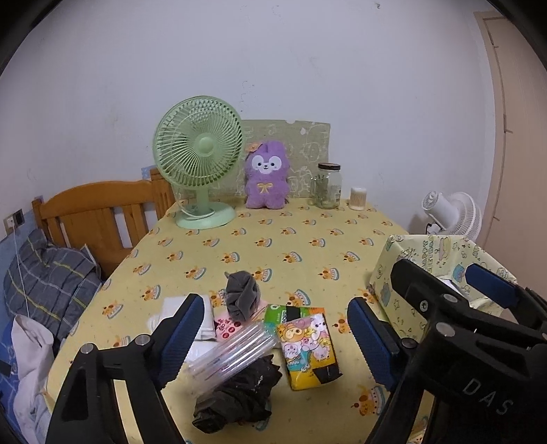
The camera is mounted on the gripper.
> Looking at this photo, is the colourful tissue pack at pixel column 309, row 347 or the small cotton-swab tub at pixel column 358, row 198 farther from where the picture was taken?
The small cotton-swab tub
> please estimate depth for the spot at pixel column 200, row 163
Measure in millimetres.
About 427 millimetres
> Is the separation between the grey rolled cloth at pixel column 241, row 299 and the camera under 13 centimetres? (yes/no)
No
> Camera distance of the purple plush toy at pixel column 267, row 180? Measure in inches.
About 24.7 inches
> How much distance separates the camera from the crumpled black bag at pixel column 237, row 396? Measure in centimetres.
About 12.7 centimetres
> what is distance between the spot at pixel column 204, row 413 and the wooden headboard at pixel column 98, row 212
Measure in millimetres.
About 910 millimetres
